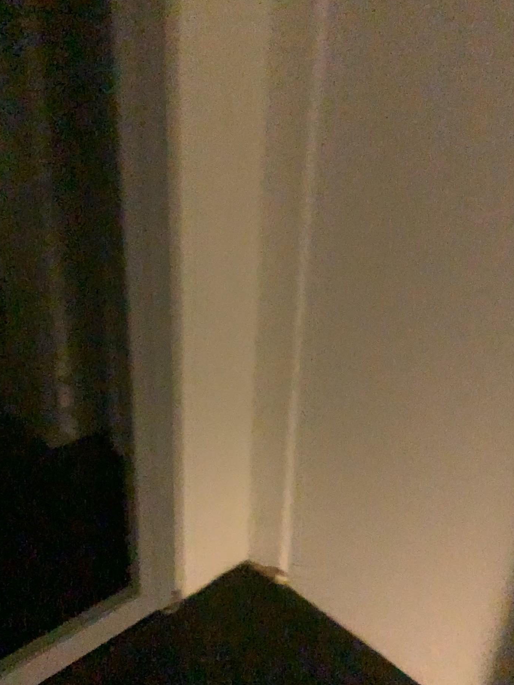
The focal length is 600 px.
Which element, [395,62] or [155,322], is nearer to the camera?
[395,62]

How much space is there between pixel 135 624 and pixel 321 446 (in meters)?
0.77

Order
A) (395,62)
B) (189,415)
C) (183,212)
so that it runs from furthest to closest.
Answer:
(189,415) > (183,212) > (395,62)

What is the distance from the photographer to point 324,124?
1.36 metres

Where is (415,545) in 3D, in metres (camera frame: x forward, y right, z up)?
(1.49, 0.39, -0.50)

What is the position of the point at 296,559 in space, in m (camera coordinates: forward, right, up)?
(1.84, 0.12, -0.66)

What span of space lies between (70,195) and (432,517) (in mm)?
1761

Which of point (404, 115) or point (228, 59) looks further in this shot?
point (228, 59)

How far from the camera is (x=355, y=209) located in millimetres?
1367

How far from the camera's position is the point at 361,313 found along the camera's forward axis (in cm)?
143

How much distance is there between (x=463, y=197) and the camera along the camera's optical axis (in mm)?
1184

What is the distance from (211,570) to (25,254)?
1.38 metres

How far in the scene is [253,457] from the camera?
1.83 metres

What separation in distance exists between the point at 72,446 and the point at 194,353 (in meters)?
1.21

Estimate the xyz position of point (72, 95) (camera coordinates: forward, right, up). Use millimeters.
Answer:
(2227, -681, 912)

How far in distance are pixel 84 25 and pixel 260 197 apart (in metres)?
1.01

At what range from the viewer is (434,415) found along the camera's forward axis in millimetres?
1359

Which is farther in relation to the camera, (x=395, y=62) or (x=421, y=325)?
(x=421, y=325)

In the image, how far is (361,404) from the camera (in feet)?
4.93

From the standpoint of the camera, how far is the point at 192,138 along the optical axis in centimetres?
140

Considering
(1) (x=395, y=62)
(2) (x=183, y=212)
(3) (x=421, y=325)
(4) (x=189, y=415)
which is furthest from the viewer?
(4) (x=189, y=415)

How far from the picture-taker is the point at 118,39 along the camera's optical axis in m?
1.22

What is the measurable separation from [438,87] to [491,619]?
1.17 m
